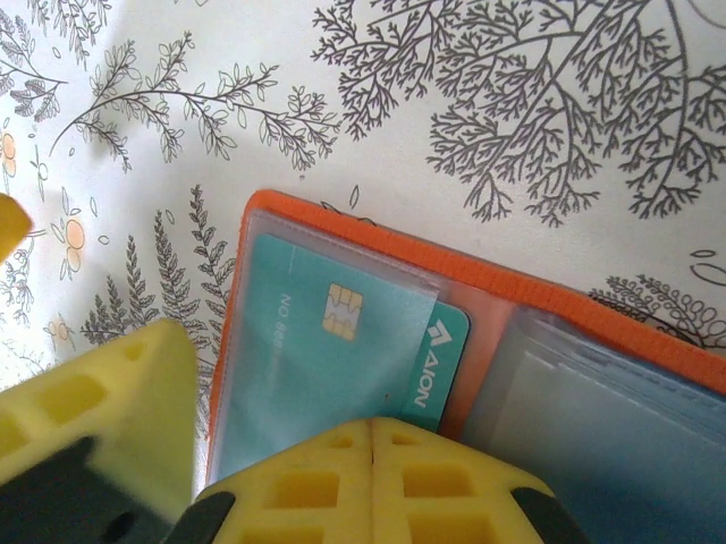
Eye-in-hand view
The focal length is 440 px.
(1) In terms of distance to the camera, which is greater: the surface at [323, 251] or the surface at [236, 411]?
Solution: the surface at [236, 411]
(2) The surface at [371, 43] nearer to the lens than the surface at [7, 330]? (Y/N)
Solution: Y
(3) Could you estimate how far the card holder at [511, 289] is from the camera (centimetres)? Round it.
Solution: approx. 8 cm
(4) If I drew a straight line from the card holder at [511, 289] to the surface at [323, 251], how long would it be (centimetres)? Round it.
Solution: approx. 4 cm
(5) Estimate the true distance between the surface at [414, 220] and the surface at [522, 367]. Report lengths in centimetres. Round it.
Solution: approx. 4 cm
